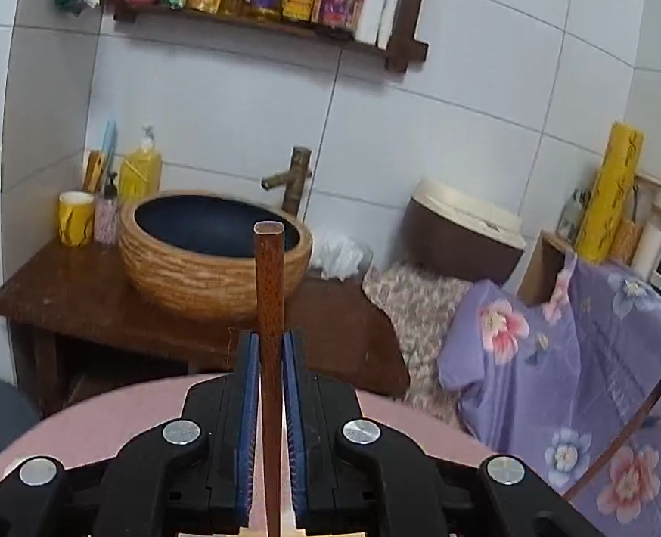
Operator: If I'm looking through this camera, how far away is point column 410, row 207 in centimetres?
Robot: 107.4
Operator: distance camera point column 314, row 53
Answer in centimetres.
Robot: 101.2
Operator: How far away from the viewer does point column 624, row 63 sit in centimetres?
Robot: 109.3
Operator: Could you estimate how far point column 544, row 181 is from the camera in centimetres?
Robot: 121.8
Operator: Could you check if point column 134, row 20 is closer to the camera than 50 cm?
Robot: nope
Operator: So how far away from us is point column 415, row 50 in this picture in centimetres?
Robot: 99.3
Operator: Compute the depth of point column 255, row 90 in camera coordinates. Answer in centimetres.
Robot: 103.3
